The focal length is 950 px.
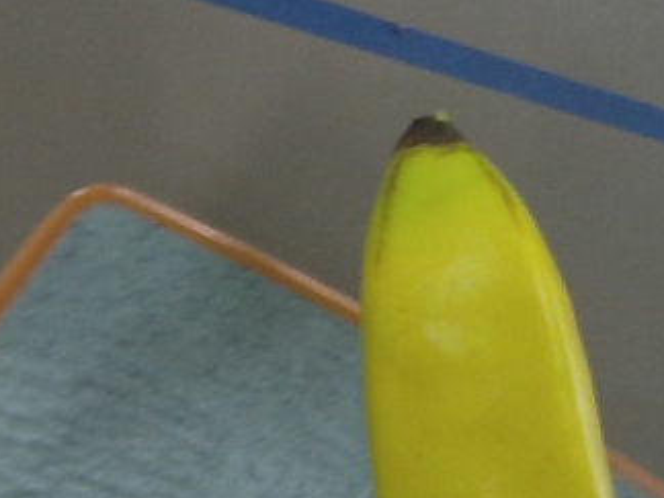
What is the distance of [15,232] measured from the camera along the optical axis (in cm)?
23.2

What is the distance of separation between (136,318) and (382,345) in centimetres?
4.8

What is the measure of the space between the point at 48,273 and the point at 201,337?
0.03 metres

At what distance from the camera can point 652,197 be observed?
0.28 metres

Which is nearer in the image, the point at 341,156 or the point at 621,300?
the point at 341,156

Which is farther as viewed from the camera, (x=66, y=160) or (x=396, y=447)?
(x=66, y=160)

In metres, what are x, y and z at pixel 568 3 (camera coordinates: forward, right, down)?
(0.271, 0.069, -0.072)

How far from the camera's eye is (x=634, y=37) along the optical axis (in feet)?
0.91

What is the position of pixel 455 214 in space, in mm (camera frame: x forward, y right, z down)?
(166, 22, -6)

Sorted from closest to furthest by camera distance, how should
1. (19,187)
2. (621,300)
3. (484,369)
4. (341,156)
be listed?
(484,369)
(19,187)
(341,156)
(621,300)

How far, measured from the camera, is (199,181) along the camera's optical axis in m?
0.24

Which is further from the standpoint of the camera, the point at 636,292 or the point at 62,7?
the point at 636,292

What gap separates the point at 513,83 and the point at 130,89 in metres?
0.10

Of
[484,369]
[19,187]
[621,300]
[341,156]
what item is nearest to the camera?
[484,369]

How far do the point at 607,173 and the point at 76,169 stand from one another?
0.15 meters

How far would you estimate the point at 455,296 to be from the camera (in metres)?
0.16

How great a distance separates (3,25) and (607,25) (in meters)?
0.17

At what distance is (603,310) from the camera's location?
0.28 metres

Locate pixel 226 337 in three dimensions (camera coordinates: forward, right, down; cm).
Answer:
(18.9, -2.0, 1.7)

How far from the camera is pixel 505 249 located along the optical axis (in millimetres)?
162

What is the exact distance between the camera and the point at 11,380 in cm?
17.6

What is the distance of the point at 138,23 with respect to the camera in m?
0.24
